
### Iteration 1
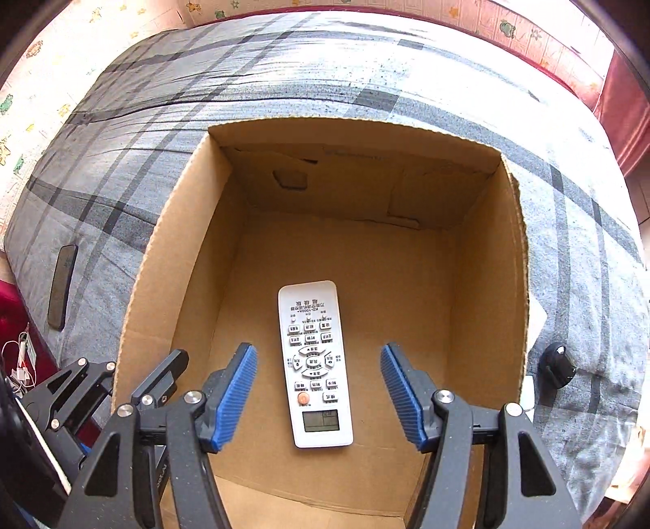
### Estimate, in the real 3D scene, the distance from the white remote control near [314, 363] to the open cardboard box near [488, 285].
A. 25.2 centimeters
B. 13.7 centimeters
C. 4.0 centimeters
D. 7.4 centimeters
B

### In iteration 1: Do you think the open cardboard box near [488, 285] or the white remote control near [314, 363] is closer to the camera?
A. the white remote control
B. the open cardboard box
B

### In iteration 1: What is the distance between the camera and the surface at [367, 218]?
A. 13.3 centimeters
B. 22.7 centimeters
B


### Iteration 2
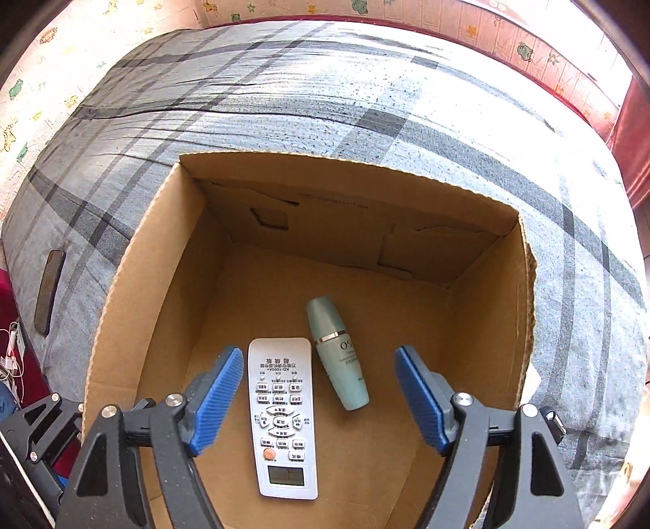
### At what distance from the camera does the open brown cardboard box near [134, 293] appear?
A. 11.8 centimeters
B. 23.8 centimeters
A

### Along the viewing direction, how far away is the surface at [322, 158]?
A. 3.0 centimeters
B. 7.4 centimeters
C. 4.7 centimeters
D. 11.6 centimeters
D

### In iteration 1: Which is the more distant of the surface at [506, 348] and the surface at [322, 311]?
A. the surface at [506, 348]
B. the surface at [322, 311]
B


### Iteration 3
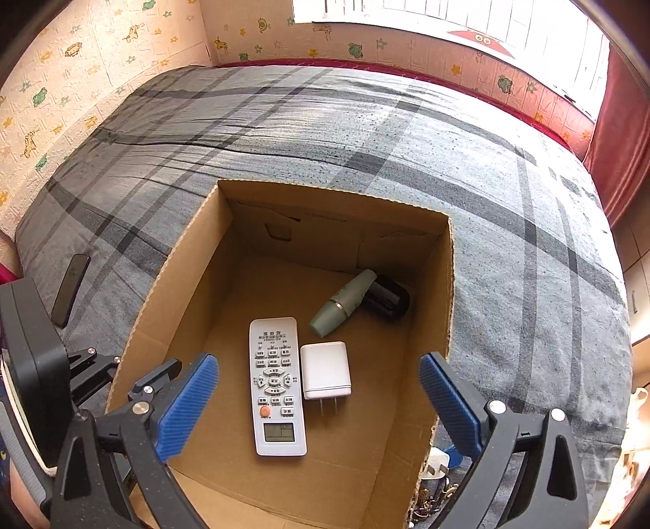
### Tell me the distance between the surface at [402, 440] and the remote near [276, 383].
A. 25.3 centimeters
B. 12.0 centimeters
B


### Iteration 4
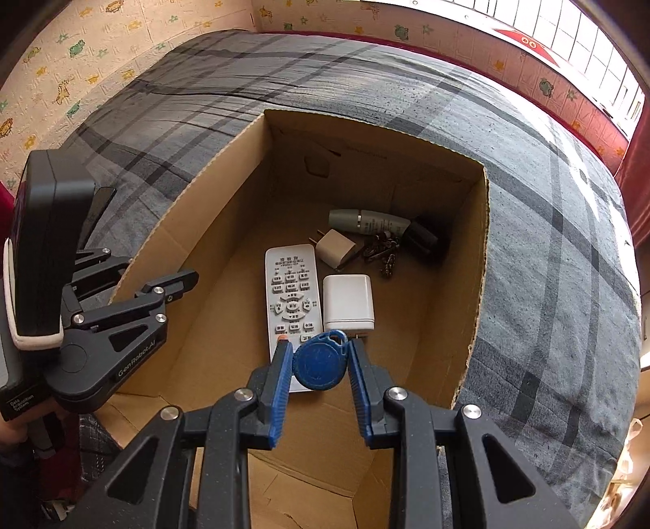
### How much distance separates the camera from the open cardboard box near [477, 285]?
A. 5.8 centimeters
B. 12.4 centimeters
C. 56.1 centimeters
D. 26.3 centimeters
B

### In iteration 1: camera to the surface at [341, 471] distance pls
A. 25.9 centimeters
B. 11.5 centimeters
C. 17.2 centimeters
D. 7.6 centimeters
C

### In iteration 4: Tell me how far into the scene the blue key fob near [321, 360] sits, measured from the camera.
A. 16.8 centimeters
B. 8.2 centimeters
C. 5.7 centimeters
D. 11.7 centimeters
D

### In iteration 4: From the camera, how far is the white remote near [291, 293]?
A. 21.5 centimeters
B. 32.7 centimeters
A

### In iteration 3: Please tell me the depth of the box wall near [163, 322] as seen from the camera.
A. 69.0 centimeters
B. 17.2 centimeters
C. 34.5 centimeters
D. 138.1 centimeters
B

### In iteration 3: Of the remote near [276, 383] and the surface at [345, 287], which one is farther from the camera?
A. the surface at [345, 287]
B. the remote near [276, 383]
A

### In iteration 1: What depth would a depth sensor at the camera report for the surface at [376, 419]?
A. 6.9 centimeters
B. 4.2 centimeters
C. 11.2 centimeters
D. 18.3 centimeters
D

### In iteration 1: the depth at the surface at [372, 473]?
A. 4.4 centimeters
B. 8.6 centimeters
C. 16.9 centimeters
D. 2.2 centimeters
C

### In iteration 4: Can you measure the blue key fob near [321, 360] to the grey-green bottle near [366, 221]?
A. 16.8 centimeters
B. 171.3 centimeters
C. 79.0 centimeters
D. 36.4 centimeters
A

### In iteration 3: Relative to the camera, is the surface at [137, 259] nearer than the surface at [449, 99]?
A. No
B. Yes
B

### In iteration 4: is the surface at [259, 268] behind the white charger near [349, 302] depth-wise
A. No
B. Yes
B

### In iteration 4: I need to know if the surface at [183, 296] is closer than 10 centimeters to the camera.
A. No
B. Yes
A

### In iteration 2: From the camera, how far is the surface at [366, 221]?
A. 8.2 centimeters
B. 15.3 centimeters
B

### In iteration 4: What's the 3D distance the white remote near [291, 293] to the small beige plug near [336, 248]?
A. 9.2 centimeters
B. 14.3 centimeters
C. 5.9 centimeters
C

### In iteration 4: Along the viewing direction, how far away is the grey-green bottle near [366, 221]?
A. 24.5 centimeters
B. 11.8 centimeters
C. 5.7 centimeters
A

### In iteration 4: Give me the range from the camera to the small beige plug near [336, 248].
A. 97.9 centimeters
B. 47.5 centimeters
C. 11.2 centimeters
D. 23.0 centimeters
D

